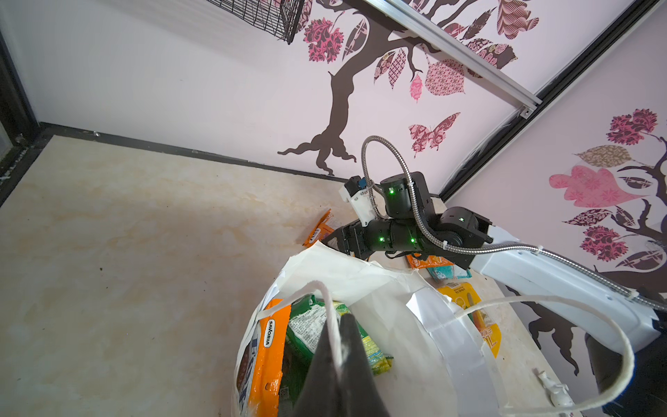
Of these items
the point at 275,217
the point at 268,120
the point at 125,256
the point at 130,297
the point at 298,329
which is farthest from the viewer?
the point at 268,120

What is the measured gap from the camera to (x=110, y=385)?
0.274 metres

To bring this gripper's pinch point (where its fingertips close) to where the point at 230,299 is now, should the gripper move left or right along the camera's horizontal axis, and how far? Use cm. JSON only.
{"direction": "left", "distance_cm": 17.7}

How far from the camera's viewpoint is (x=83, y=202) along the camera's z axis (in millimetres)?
377

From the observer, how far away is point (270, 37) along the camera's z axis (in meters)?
0.454

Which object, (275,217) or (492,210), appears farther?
(492,210)

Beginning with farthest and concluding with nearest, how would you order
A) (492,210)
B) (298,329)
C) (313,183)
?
(492,210), (313,183), (298,329)

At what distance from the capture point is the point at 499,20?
0.551 meters

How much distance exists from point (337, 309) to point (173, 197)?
37.4 cm

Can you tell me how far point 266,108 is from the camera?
55.0cm

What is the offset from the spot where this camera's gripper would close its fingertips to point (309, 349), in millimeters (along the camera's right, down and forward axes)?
(-36, 135, 212)

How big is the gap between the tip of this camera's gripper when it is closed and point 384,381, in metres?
0.269

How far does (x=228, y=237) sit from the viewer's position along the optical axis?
0.451 m

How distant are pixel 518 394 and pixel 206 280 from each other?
0.704 m

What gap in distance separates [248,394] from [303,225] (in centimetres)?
35.5

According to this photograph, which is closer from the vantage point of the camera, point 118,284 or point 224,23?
point 118,284

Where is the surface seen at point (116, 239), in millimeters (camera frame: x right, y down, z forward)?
(-348, 60, 366)

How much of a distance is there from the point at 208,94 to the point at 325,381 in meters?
0.564

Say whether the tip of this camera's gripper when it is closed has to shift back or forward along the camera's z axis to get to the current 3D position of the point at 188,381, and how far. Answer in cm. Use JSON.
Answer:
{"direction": "forward", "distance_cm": 21.1}

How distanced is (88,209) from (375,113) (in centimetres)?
62.6

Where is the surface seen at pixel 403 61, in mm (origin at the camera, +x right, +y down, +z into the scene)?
(161, -313, 568)

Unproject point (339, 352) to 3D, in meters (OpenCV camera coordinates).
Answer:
(0.001, 0.045, 0.073)

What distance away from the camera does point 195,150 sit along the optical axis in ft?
1.831

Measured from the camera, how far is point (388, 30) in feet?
1.662

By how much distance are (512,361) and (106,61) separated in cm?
104.8

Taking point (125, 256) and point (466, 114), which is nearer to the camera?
point (125, 256)

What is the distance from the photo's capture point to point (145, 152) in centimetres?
48.2
